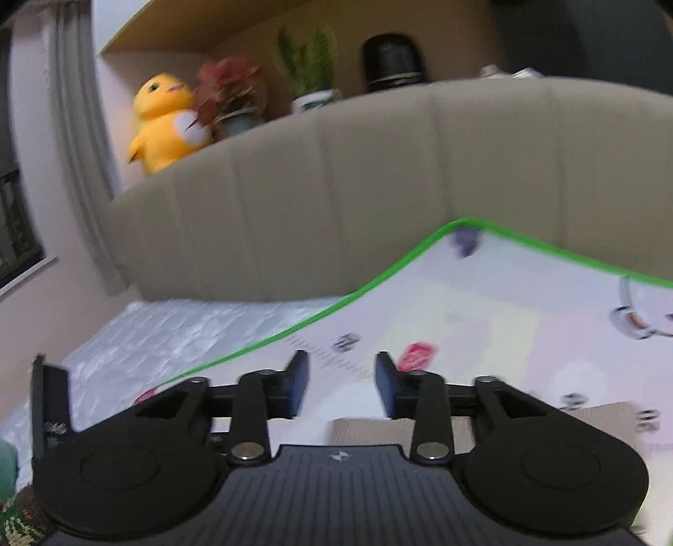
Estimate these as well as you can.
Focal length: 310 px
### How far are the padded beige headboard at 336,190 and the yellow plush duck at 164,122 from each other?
64.8 centimeters

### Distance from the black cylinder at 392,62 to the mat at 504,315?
78.6 centimeters

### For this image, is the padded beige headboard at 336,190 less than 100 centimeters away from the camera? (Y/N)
Y

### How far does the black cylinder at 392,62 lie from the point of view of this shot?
74.0 centimeters

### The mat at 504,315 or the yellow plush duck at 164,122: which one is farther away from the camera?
The yellow plush duck

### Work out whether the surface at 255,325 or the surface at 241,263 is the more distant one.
The surface at 241,263

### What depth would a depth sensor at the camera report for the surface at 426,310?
42.7 centimeters

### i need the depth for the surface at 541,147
35.2 centimeters

